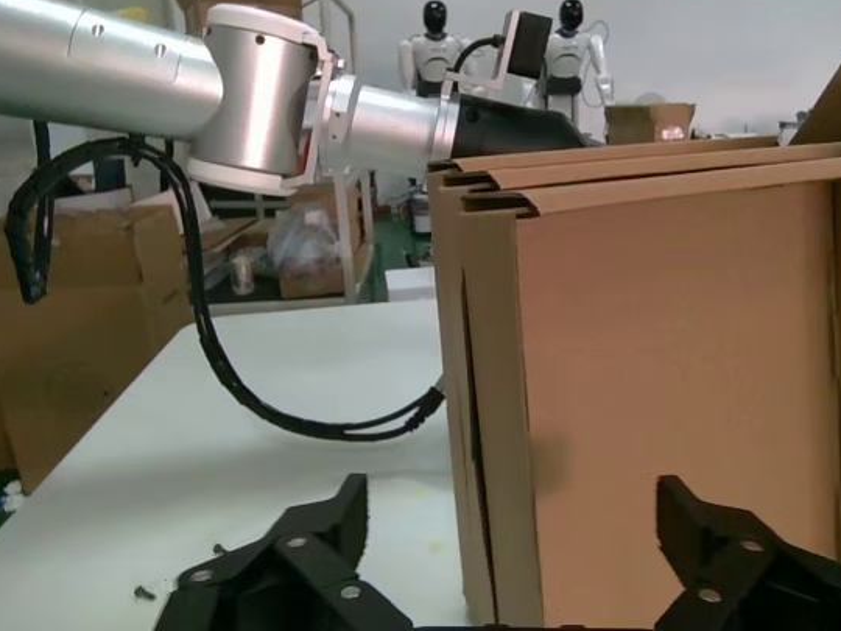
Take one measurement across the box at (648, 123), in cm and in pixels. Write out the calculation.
Real span ≈ 37.5 cm
Endpoints: (608, 125), (691, 122)
Apparent span = sqrt((691 - 608)^2 + (125 - 122)^2) = 83 px
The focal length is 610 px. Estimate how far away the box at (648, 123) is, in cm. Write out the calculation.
Distance = focal length * real span / apparent span = 610 * 37.5 / 83 = 275.6 cm
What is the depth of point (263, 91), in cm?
40.0
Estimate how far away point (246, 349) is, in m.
0.71
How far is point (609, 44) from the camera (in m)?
3.97
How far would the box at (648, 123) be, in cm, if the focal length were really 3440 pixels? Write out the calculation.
Distance = focal length * real span / apparent span = 3440 * 37.5 / 83 = 1554.2 cm
